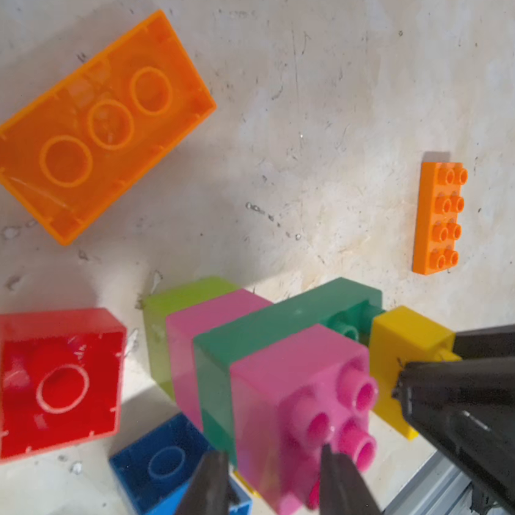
End to end, the orange brick at pixel column 76, row 148 spans about 0.061 m.
As the crow flies, the orange brick at pixel column 76, row 148 to the pink brick at pixel column 304, row 387 is 0.084 m.
